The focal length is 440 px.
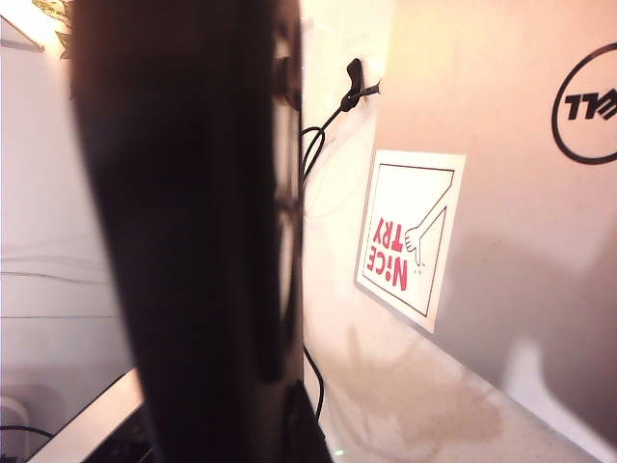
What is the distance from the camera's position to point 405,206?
0.255 meters

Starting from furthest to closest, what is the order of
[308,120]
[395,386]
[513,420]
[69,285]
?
1. [69,285]
2. [308,120]
3. [395,386]
4. [513,420]

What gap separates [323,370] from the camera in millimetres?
404

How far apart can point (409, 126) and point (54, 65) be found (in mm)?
1020

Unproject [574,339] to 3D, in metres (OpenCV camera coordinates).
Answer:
(0.089, 0.037, 0.151)

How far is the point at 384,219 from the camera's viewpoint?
27.8cm

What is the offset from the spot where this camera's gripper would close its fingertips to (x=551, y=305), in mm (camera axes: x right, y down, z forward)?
(95, -10, 64)

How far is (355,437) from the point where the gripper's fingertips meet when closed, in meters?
0.273

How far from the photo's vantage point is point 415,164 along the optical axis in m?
0.248

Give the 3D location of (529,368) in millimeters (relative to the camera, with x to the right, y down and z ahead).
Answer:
(82, 53, 167)

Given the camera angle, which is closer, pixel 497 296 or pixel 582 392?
pixel 582 392

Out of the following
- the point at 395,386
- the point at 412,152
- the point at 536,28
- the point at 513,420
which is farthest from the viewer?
the point at 395,386

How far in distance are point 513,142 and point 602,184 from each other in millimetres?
44

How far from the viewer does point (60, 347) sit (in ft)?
3.655

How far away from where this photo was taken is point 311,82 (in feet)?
1.605

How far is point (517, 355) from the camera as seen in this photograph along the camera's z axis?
17.4cm

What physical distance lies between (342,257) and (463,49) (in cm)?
20.6

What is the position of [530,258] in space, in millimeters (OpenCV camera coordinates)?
(83, 11, 170)

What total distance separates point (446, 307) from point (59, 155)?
1086mm

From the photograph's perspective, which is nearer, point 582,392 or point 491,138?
point 582,392

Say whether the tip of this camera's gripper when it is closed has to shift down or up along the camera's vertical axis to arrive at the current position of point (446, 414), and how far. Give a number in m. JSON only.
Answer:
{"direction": "down", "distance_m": 0.063}

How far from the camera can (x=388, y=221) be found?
0.271 m

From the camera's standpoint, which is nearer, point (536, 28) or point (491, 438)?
point (536, 28)

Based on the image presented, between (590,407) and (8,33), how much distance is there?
1113 mm

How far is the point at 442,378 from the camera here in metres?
0.246

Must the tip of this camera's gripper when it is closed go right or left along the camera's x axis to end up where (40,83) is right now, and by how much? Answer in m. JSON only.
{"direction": "left", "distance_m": 0.606}

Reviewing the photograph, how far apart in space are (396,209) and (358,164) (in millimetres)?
113
